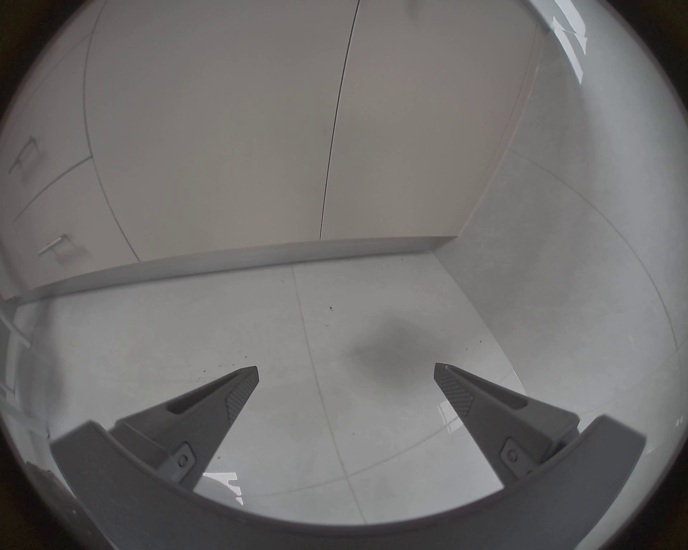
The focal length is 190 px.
(1) Which is nearer to the camera, would you say: the point at 283,122 or the point at 384,175?
Solution: Looks like the point at 283,122.
(2) Which of the point at 400,436 and the point at 261,285 is at the front, depth-wise?
Solution: That's the point at 400,436.
(3) the depth at the point at 272,134? Give it in inches.
Solution: I'd estimate 8.0 inches.
(4) From the point at 400,436, how far is the point at 379,370? Give it in inches.
Solution: I get 5.0 inches.
(5) depth of the point at 379,370
Give it in inches.
Solution: 12.8 inches or so.
